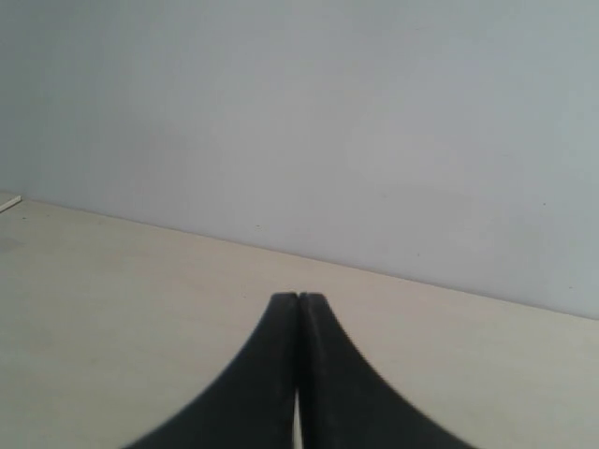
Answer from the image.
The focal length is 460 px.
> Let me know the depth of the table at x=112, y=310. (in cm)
50.0 cm
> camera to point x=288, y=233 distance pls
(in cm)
72.9 cm
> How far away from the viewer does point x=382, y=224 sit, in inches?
28.0 in
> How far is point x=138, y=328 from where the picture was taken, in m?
0.482 m
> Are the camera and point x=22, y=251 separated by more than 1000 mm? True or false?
False
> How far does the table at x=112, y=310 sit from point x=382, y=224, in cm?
40.0 cm
